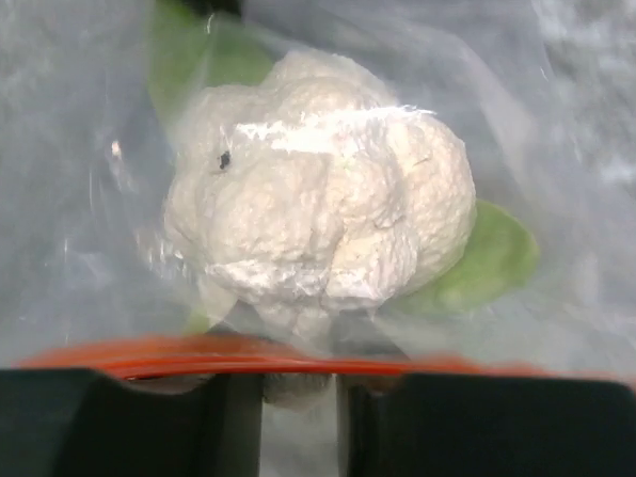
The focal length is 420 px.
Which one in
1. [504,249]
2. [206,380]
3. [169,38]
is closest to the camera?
[206,380]

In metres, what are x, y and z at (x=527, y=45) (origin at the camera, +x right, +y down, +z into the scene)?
(0.098, -0.090, 0.195)

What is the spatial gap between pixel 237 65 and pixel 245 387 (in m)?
0.159

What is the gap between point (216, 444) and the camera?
6.8 centimetres

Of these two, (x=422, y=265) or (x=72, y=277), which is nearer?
(x=422, y=265)

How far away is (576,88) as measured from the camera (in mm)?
191

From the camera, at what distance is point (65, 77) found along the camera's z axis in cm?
20.6

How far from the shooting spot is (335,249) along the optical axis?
4.34 inches

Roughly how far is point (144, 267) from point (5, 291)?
0.229 ft

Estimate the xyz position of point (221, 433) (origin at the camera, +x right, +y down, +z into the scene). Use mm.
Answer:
(-17, 33, 71)

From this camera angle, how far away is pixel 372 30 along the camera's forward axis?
199 millimetres

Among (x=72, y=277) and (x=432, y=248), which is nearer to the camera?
(x=432, y=248)

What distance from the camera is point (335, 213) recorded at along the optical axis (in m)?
0.109

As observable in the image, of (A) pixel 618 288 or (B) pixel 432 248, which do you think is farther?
(A) pixel 618 288

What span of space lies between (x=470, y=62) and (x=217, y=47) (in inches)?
4.72

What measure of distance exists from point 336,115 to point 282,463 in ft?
0.493

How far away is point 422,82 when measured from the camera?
196mm

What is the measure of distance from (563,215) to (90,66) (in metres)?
0.235

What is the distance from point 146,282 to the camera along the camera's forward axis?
193mm

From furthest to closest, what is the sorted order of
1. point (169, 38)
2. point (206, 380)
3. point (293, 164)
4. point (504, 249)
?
point (169, 38) → point (504, 249) → point (293, 164) → point (206, 380)

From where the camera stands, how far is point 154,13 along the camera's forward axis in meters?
0.206

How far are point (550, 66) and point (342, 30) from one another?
0.098 m

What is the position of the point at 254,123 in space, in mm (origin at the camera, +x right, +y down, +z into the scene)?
(-18, -33, 120)
